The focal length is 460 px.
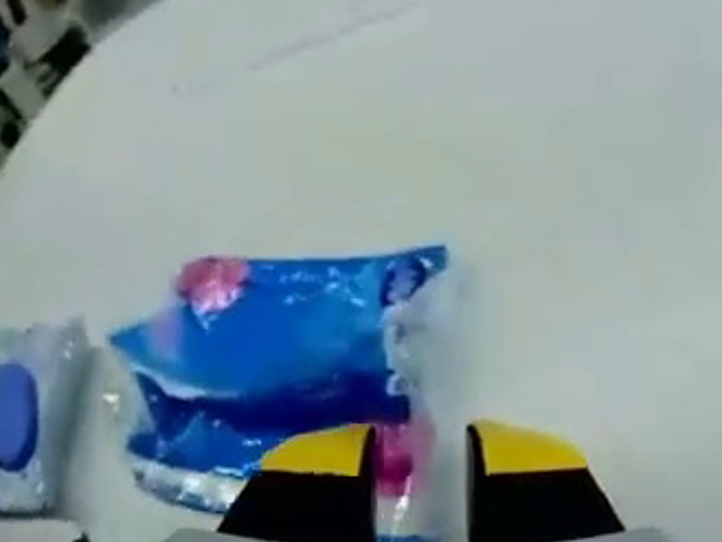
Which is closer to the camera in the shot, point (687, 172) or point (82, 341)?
point (687, 172)

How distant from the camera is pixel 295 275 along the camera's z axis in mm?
190

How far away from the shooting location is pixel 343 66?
11.52 inches

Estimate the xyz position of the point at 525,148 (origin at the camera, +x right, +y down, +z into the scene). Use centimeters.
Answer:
(7.2, -5.3, 18.9)

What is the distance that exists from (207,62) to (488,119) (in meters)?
0.325

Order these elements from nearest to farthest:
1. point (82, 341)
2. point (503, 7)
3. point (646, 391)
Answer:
point (646, 391)
point (82, 341)
point (503, 7)

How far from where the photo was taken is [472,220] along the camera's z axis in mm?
180

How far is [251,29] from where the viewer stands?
0.419 metres

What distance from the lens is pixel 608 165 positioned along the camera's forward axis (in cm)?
16.6

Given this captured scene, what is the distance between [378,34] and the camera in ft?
0.987

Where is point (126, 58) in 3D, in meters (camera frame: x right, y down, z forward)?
(-0.377, -0.319, 0.609)

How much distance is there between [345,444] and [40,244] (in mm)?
392

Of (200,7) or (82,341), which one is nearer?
(82,341)

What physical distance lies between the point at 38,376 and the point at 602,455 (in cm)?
28.3

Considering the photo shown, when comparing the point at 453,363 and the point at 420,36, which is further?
the point at 420,36

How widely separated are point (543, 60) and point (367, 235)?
0.136m

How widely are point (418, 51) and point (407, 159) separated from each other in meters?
0.100

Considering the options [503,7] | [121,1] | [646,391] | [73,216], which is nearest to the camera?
[646,391]

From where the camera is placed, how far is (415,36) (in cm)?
28.0

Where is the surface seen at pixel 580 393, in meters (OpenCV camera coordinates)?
(0.066, 0.039, 0.128)

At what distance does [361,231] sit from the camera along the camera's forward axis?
20.1cm

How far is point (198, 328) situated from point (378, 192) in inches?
3.92

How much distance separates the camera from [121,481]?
0.178m
